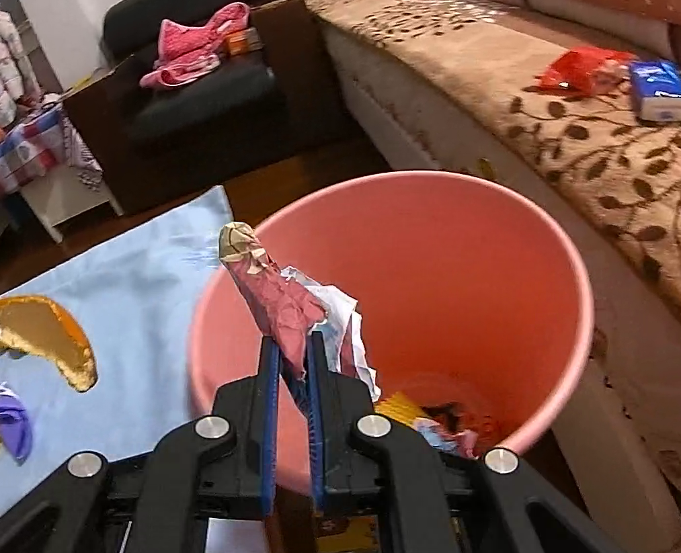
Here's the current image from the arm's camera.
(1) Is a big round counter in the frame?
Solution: no
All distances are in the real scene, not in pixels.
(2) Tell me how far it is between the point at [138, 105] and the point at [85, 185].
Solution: around 38.9 centimetres
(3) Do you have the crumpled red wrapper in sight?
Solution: yes
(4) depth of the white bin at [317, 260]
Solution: The camera can't see the white bin from here.
